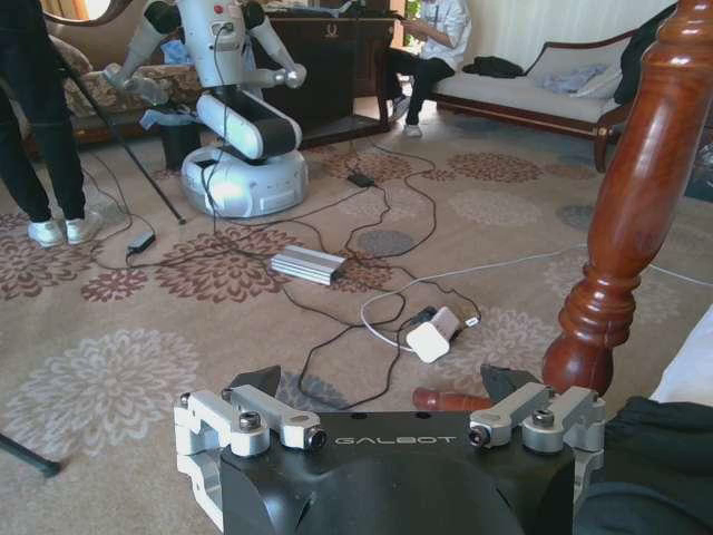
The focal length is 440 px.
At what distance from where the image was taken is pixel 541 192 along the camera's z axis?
2.419 m

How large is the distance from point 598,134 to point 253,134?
6.856 ft

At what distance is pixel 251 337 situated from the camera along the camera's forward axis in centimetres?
132.4

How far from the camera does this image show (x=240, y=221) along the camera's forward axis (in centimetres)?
199.8

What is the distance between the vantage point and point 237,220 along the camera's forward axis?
2.009 m

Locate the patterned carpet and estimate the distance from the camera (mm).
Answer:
[133, 336], 1312 mm

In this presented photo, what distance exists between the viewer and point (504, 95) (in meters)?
3.038

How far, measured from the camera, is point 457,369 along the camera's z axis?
1.229m

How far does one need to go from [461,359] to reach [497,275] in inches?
20.33

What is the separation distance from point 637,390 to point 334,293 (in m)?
0.941

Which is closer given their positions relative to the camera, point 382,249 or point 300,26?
point 382,249

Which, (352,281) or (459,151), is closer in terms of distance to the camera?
(352,281)

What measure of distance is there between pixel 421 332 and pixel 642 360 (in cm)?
66.4

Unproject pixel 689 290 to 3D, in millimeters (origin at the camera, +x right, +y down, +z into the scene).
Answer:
(1214, 62, 1604)

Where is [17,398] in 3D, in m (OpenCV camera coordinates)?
(-0.861, 0.315, 1.095)

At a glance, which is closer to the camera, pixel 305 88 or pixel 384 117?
pixel 305 88

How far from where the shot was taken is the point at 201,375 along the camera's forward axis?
118.3 cm

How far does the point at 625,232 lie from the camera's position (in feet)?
1.959
